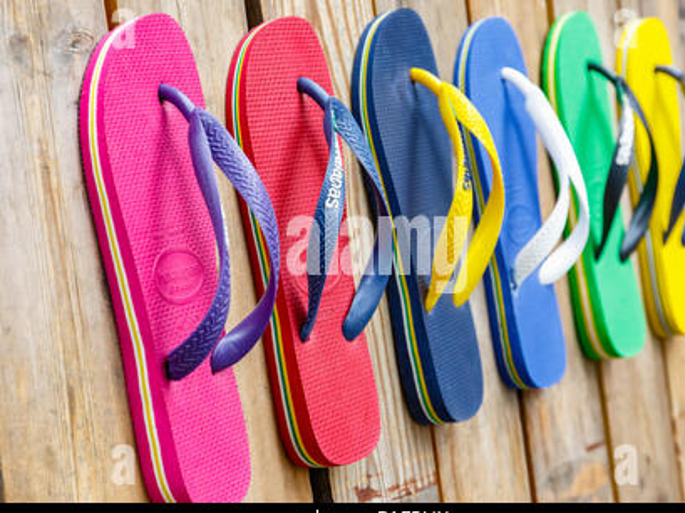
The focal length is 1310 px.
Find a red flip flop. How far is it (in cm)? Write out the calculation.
Position in the image: (293, 188)
Endpoints: (273, 20), (334, 463)
Apparent size = sqrt((334 - 273)^2 + (463 - 20)^2) = 447 px
Actual size: about 26.9 cm
Depth = focal length * actual size / apparent size = 1310 * 26.9 / 447 = 78.8 cm
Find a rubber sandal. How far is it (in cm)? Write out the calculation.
Position in the image: (171, 257)
Endpoints: (138, 19), (205, 498)
Apparent size = sqrt((205 - 138)^2 + (498 - 19)^2) = 484 px
Actual size: about 26.9 cm
Depth = focal length * actual size / apparent size = 1310 * 26.9 / 484 = 72.8 cm
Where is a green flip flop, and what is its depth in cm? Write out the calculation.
Position in the image: (593, 153)
Endpoints: (570, 15), (617, 354)
Apparent size = sqrt((617 - 570)^2 + (354 - 15)^2) = 342 px
Actual size: about 25.9 cm
Depth = focal length * actual size / apparent size = 1310 * 25.9 / 342 = 99.2 cm
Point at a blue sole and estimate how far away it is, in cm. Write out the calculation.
Position in the image: (523, 218)
Endpoints: (486, 20), (533, 386)
Apparent size = sqrt((533 - 486)^2 + (386 - 20)^2) = 369 px
Actual size: about 26.0 cm
Depth = focal length * actual size / apparent size = 1310 * 26.0 / 369 = 92.3 cm
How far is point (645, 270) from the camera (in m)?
1.051
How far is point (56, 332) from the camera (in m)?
0.711
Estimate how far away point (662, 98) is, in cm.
106.1
